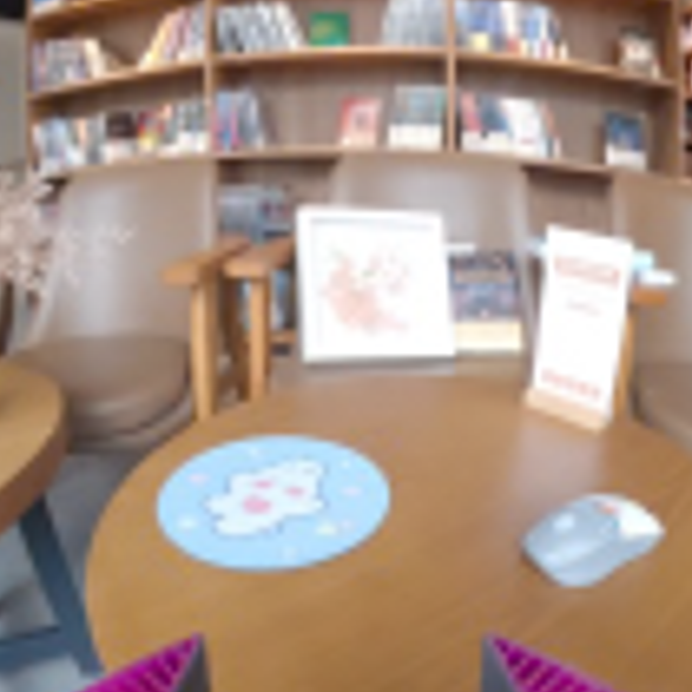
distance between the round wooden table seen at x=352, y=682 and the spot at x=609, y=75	2.17 m.
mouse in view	YES.
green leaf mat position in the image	No green leaf mat in this image.
